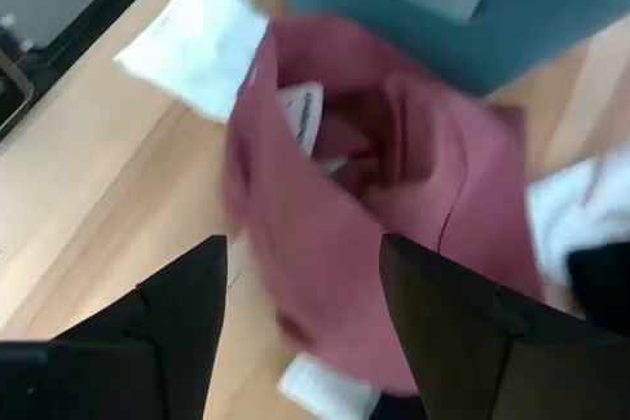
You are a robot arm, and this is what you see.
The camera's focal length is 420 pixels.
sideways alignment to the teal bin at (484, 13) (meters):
right 0.080
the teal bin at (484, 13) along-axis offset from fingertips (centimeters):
10.1
